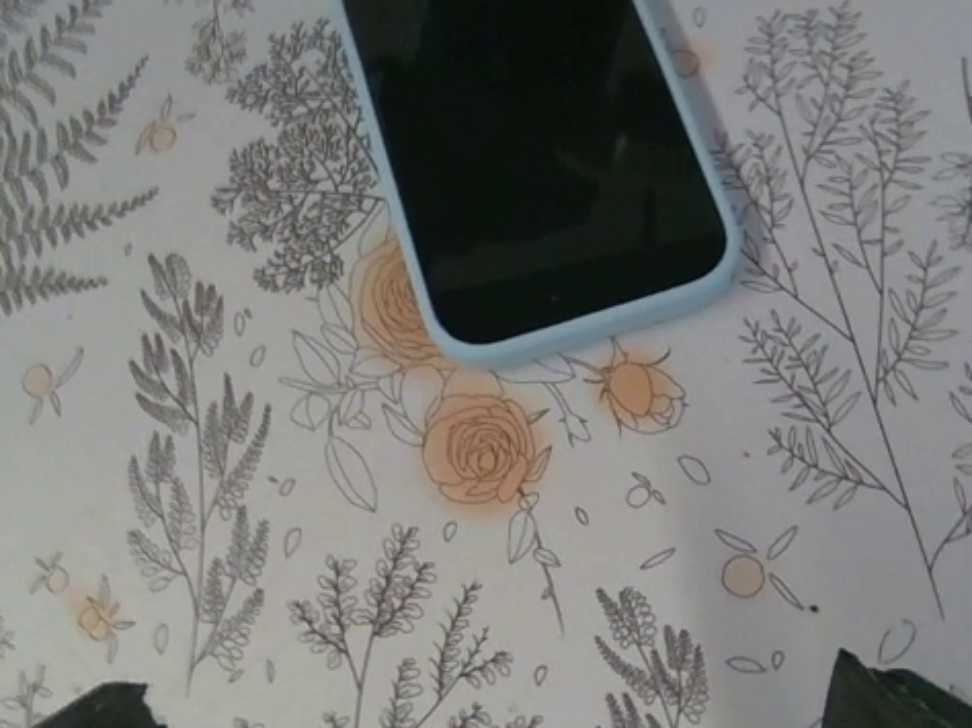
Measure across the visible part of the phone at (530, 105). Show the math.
Physical span ≈ 7.7 cm
Edge pixels: (373, 153), (675, 62)
Apparent span = sqrt((675 - 373)^2 + (153 - 62)^2) = 315 px
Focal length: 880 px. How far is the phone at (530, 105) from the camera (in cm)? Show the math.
Distance = focal length * physical span / apparent span = 880 * 7.7 / 315 = 21.5 cm
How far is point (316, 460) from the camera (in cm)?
20.9
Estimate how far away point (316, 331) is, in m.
0.22
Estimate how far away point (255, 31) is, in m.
0.24
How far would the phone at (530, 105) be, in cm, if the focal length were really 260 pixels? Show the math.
Distance = focal length * physical span / apparent span = 260 * 7.7 / 315 = 6.4 cm
